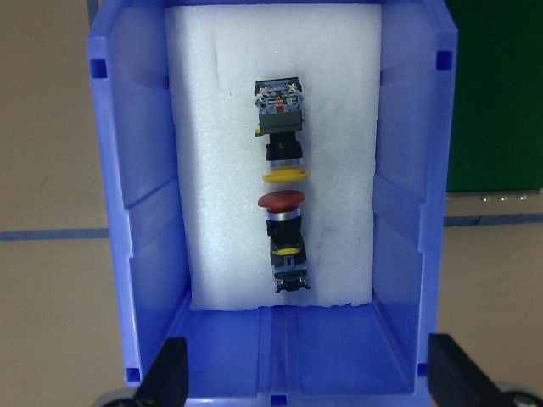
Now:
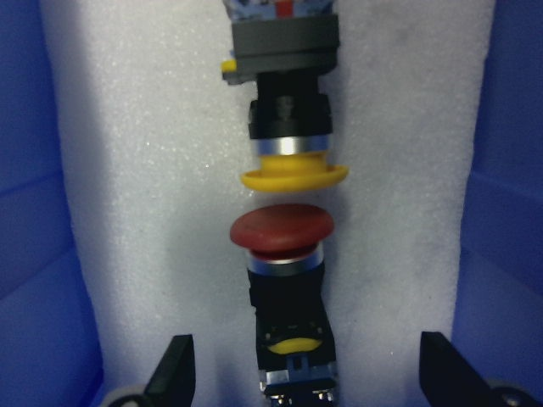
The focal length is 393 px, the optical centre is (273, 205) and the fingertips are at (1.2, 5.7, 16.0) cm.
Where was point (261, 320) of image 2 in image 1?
[272, 241]
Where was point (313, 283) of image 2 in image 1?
[296, 224]
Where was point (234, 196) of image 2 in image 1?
[259, 187]
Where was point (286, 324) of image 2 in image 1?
[284, 243]
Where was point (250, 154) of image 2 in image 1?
[266, 167]
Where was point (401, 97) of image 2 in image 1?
[338, 138]
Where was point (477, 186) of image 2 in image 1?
[377, 181]
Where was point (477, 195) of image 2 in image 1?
[377, 185]
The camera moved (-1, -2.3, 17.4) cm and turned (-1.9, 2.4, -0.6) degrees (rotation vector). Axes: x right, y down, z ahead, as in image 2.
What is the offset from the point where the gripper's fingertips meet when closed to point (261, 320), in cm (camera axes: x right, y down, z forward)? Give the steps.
In image 1: (272, 241)
Lens distortion: small
Without the rotation = (272, 241) rotated by (1.9, -2.4, 0.6) degrees = (255, 228)
Disparity in y = 228 - 320 = -92 px
Pixels from centre = 228 - 205 = 23 px
Depth = (focal length * move down - pixels from centre * move ahead) / disparity = (393 * (-2.3) - 23 * 17.4) / (-92) = (-903.9 - 400.2) / (-92) = -1304.1 / (-92) = 14.2 cm
Right of the camera = (x - centre x) * depth / focal length = (261 - 273) * 14.2 / 393 = -0.4 cm
Down from the camera = (y - centre y) * depth / focal length = (320 - 205) * 14.2 / 393 = 4.2 cm
Offset = (right, down, depth) - fingertips = (-0.4, 4.2, 14.2) - (1.2, 5.7, 16.0) = (-1.6, -1.5, -1.8) cm
Between the fingers? no
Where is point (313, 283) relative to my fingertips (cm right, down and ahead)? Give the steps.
In image 1: (296, 224)
Lens distortion: small
Without the rotation = (296, 224) rotated by (1.9, -2.4, 0.6) degrees = (279, 211)
Disparity in y = 211 - 283 = -72 px
Pixels from centre = 211 - 205 = 6 px
Depth = (focal length * move down - pixels from centre * move ahead) / disparity = (393 * (-2.3) - 6 * 17.4) / (-72) = (-903.9 - 104.4) / (-72) = -1008.3 / (-72) = 14.0 cm
Right of the camera = (x - centre x) * depth / focal length = (313 - 273) * 14.0 / 393 = 1.4 cm
Down from the camera = (y - centre y) * depth / focal length = (283 - 205) * 14.0 / 393 = 2.8 cm
Offset = (right, down, depth) - fingertips = (1.4, 2.8, 14.0) - (1.2, 5.7, 16.0) = (0.2, -2.9, -2.0) cm
Between the fingers? no
